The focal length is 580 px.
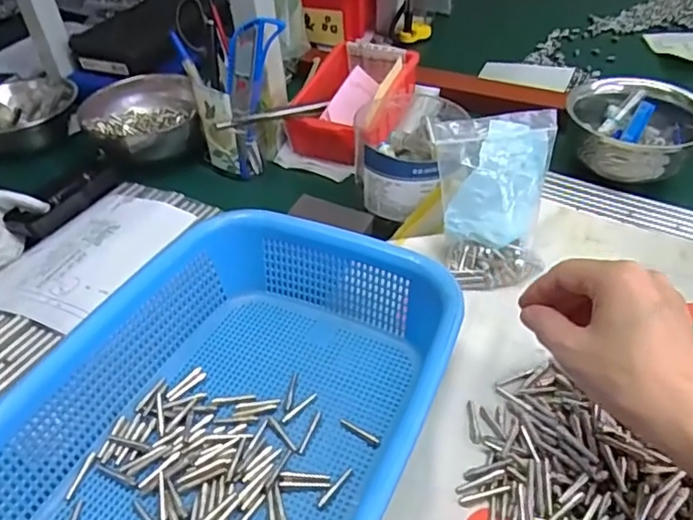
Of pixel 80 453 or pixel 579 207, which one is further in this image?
pixel 579 207

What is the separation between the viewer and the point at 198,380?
40.0cm

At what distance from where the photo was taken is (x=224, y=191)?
62.4cm

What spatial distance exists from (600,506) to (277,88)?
17.79 inches

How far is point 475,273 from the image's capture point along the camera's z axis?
0.452 m

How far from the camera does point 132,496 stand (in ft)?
1.118

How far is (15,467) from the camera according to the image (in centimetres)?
32.0

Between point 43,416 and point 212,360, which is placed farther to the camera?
point 212,360

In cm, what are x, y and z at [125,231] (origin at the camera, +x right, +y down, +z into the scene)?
(-18.4, -2.4, 48.9)

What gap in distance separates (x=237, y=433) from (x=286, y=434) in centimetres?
3.1

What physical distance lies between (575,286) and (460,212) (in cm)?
15.5

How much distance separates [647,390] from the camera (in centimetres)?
25.3

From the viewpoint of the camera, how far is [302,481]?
1.125ft

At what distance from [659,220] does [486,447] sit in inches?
11.15

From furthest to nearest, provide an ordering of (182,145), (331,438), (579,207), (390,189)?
(182,145) → (579,207) → (390,189) → (331,438)

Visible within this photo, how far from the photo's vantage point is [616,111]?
56.5cm

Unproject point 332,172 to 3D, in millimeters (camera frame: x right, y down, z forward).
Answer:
(-14, -88, 586)

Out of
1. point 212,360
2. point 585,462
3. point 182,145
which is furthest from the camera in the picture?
point 182,145

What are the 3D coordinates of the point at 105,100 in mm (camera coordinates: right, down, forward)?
(-252, -167, 611)

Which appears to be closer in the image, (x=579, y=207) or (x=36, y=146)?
(x=579, y=207)

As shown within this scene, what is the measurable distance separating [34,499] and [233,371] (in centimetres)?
13.9

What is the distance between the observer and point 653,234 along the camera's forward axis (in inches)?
19.02

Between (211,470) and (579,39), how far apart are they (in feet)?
2.377
